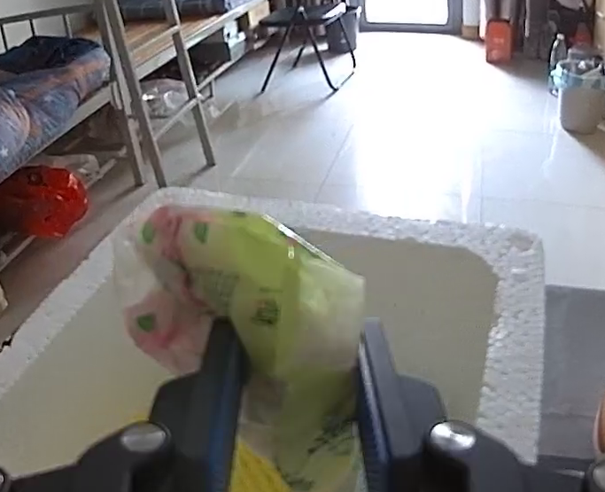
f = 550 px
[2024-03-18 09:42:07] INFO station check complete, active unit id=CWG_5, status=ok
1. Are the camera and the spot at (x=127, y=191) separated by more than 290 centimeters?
nope
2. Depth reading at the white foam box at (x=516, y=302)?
The depth is 17.0 centimeters.
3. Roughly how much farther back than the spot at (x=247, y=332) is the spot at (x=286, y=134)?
Estimated 230.0 centimeters.
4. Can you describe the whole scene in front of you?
I'm looking into an open container in a room with a shiny tiled floor and metal-framed bunk beds on the left. A dark folding seat stands further back, and bright light comes in from the far end of the room. There is also a bin near the right edge.
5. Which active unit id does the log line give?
CWG_5
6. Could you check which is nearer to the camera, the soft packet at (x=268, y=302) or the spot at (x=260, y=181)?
The soft packet at (x=268, y=302), by the look of it.
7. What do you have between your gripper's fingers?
A soft plastic packet with green and pink printing is between my gripper's fingers.
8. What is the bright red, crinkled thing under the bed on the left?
It looks like a red plastic bag.
